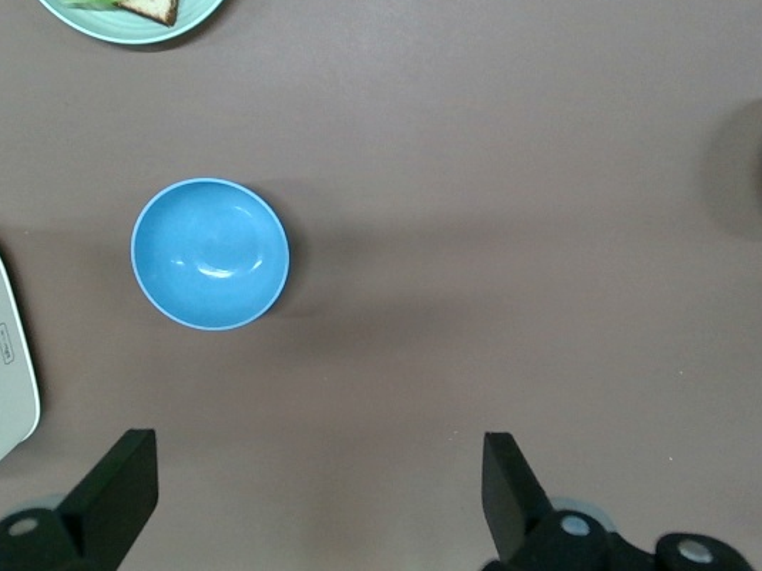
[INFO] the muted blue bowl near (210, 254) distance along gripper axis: 34.4 centimetres.
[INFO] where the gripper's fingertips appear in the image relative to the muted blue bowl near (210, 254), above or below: Below.
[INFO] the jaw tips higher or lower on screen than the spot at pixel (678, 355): Lower.
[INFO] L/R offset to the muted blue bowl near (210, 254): Left by 12.5 centimetres.
